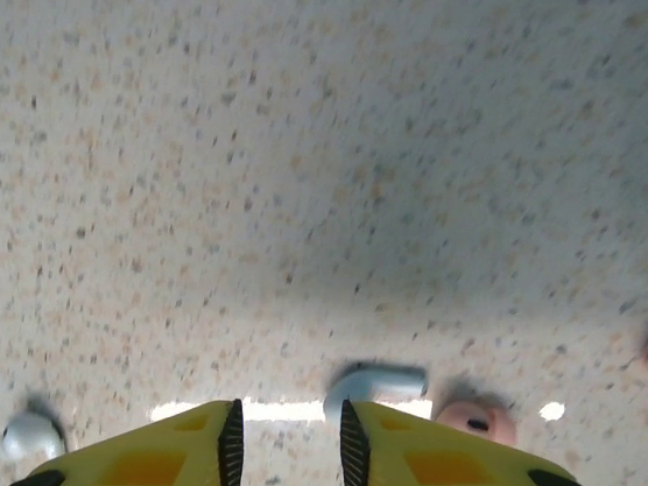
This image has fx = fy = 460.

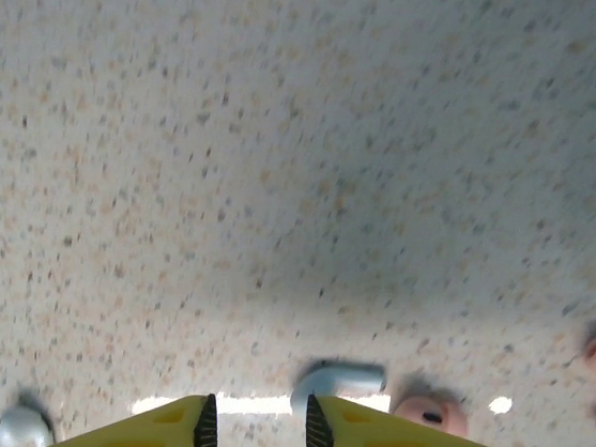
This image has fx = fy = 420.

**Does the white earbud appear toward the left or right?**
left

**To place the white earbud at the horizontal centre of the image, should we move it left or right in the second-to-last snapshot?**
right

